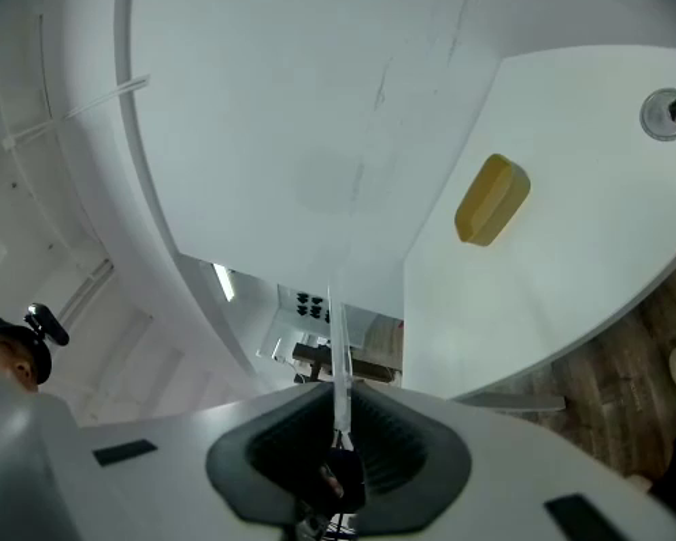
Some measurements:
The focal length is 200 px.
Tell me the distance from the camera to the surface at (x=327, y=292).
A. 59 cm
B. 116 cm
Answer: B. 116 cm
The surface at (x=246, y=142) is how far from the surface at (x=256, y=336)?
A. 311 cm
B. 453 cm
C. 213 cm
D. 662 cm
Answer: B. 453 cm
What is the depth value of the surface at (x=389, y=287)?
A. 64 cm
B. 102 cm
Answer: B. 102 cm
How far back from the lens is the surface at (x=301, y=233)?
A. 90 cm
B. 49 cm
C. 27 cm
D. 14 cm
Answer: A. 90 cm
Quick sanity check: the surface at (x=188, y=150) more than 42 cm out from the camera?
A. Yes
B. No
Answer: A. Yes
